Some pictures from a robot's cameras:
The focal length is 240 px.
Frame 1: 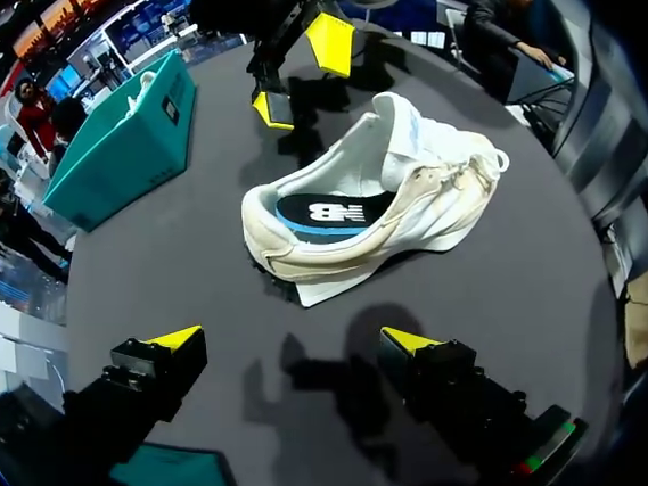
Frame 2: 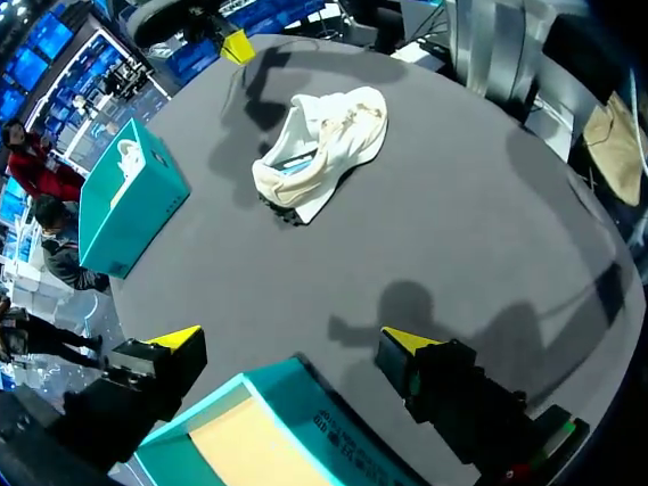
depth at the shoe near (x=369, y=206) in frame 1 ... 19.6 cm
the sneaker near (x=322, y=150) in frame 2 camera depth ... 30.1 cm
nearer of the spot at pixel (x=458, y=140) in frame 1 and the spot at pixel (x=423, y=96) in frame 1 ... the spot at pixel (x=458, y=140) in frame 1
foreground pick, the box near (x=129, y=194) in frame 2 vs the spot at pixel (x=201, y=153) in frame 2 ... the box near (x=129, y=194) in frame 2
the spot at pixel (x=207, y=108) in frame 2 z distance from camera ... 58.0 cm
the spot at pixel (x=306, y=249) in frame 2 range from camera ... 36.3 cm
